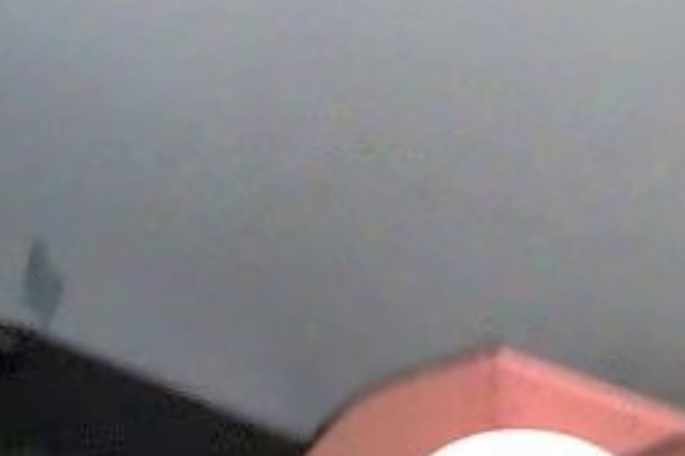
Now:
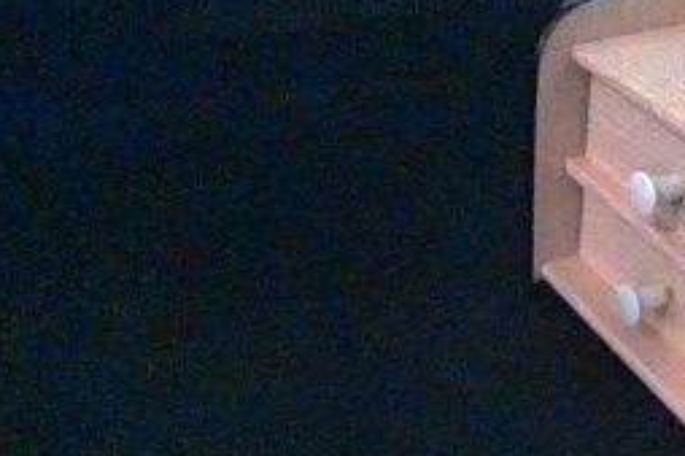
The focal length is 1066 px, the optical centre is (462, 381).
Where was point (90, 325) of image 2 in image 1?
out of view
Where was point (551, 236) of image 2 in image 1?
out of view
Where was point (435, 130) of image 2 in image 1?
out of view
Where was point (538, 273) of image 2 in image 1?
out of view
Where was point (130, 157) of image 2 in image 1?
out of view
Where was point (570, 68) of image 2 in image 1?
out of view
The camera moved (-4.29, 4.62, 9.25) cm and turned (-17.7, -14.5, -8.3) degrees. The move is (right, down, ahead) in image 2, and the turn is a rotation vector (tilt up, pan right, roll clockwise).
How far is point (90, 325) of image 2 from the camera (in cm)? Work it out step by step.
In image 1: out of view, so can't triangulate
Depth by eye ≈ 35.1 cm
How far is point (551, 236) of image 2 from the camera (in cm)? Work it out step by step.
In image 1: out of view, so can't triangulate
Depth by eye ≈ 35.8 cm
